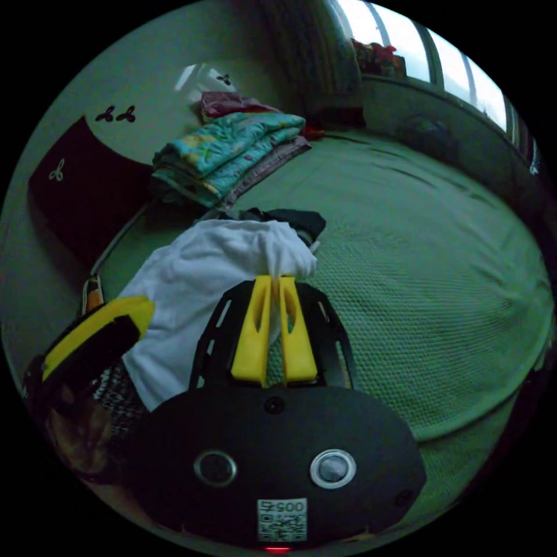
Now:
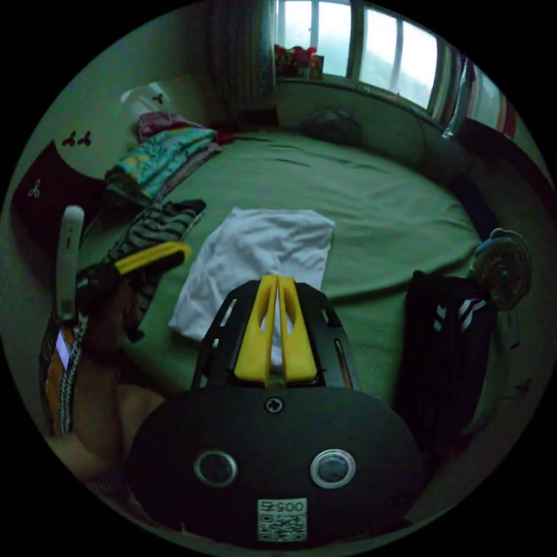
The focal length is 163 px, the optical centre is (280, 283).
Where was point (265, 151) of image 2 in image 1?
[370, 155]
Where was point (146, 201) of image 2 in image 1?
[211, 200]
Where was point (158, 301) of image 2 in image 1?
hidden
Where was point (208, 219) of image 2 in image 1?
[331, 253]
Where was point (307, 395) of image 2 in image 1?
on the gripper
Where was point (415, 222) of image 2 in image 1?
out of view
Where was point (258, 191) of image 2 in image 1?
[398, 216]
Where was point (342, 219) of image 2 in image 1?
[496, 287]
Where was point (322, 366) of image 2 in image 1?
on the gripper
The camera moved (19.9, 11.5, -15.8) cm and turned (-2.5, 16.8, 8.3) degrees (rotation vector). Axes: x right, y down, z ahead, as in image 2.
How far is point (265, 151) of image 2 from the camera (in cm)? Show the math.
Match in image 1: (370, 155)
Lens distortion: too large to triangulate
Depth ≈ 64.5 cm
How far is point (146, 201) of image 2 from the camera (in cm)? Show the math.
Match in image 1: (211, 200)
Lens distortion: too large to triangulate
Depth ≈ 41.7 cm
